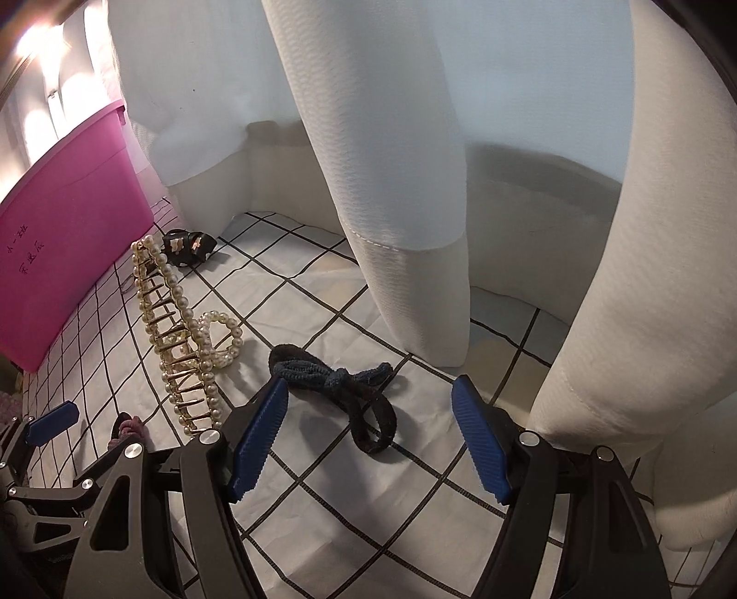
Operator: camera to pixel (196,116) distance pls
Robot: ~6.0 in
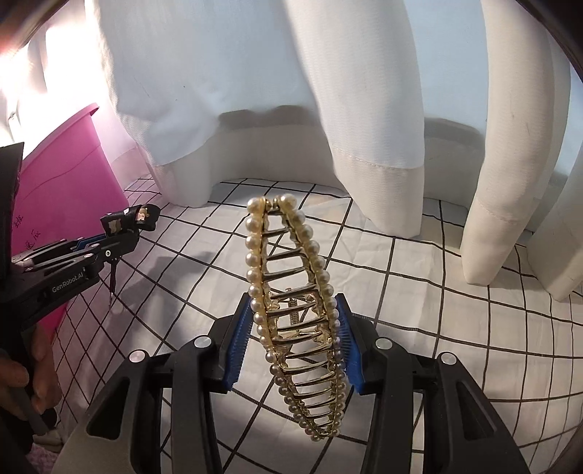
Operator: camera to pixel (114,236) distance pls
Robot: ~5.4 in
